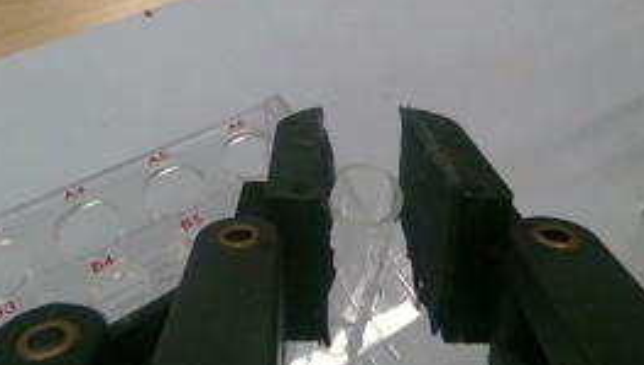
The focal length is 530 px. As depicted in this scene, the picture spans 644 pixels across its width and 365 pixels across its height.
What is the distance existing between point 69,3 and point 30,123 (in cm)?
12.1

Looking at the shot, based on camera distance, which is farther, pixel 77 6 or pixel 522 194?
pixel 77 6

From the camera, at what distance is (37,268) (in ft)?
0.426

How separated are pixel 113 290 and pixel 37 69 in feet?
0.610

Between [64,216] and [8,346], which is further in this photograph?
[64,216]

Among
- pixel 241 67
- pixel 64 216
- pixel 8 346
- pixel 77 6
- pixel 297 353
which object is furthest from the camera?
pixel 77 6

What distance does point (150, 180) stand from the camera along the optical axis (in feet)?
0.481

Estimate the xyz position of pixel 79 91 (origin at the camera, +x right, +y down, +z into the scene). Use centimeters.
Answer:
(-12.0, -4.5, 25.6)

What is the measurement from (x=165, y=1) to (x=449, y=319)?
30.7cm

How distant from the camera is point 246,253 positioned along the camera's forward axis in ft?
0.228

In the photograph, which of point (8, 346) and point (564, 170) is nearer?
point (8, 346)

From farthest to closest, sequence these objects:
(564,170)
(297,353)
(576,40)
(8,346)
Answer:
(576,40) → (564,170) → (297,353) → (8,346)

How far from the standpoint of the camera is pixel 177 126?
0.815 feet

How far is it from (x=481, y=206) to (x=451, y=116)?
0.632 feet

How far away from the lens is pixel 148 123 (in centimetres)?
24.8

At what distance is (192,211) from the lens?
0.141 m

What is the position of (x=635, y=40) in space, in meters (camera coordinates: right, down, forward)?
(0.180, -0.082, 0.304)

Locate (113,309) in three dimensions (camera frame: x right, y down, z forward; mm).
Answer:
(-45, 27, 116)

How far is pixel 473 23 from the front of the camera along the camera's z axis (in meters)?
0.305

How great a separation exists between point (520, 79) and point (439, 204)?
222mm

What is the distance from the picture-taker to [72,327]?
61 mm

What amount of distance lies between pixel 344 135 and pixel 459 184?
0.174m

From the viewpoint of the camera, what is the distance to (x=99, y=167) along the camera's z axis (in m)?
0.233
